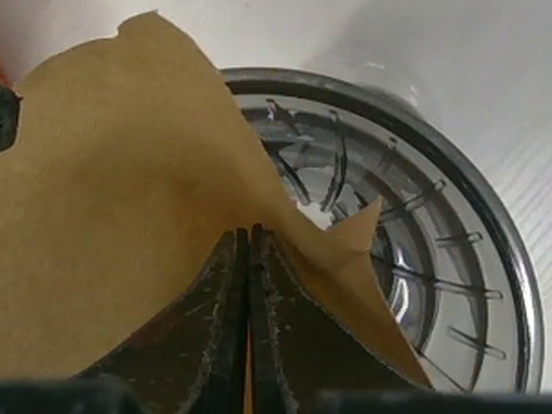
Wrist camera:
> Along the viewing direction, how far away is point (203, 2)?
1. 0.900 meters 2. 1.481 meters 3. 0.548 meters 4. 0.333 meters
4.
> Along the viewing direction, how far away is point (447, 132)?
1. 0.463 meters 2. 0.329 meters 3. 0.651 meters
2.
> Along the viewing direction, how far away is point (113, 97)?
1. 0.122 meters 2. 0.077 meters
1.
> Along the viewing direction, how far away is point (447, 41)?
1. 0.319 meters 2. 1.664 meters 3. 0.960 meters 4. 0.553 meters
1.
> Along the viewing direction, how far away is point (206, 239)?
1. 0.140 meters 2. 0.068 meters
1.
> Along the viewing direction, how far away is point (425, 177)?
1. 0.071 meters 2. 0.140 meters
2.
